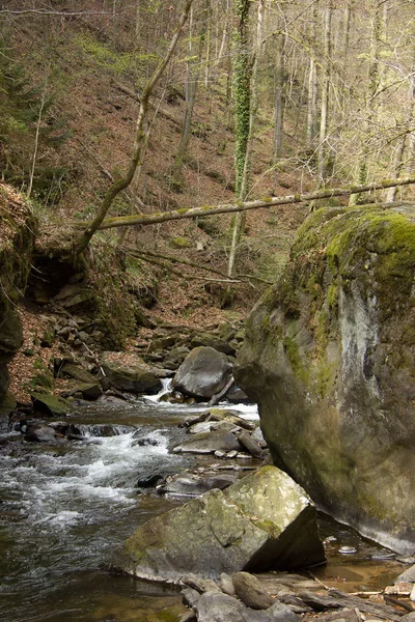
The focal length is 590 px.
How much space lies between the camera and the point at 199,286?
21.4 metres

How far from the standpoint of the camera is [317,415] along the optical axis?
6.22 m

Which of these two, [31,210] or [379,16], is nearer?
[31,210]

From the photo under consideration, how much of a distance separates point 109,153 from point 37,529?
2079 centimetres

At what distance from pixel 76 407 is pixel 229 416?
10.9 feet

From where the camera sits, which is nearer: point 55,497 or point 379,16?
point 55,497

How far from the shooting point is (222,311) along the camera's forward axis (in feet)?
68.5

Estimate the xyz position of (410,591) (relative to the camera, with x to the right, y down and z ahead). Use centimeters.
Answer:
(138, 191, 398)

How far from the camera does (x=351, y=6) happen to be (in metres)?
12.5

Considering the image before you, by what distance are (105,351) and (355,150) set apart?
373 inches

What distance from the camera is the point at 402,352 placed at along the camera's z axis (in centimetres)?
529

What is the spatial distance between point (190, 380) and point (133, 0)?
24.4m

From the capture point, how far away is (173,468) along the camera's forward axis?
819cm

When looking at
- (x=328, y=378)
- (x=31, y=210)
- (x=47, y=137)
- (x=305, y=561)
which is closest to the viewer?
(x=305, y=561)

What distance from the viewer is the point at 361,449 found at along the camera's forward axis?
18.4ft

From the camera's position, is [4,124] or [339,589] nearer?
[339,589]

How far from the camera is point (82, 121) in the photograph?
25.3m

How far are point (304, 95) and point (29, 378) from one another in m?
35.3

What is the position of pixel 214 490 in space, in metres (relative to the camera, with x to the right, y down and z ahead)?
(0.06, 1.58, 5.12)

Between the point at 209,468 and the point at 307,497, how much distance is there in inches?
130

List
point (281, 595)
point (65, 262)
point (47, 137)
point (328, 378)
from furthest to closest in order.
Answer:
point (47, 137) → point (65, 262) → point (328, 378) → point (281, 595)

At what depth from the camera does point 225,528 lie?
15.6 ft

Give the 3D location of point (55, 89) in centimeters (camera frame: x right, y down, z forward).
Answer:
(-557, -812, 2147)
